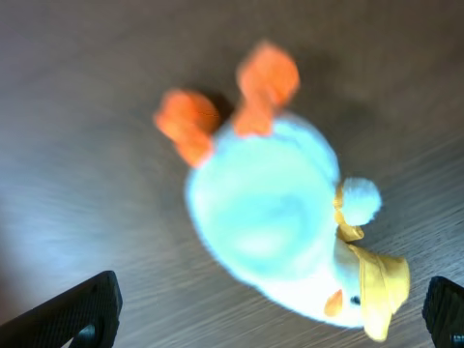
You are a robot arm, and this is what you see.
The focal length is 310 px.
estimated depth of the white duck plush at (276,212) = 5 in
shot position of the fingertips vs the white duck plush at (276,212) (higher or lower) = lower
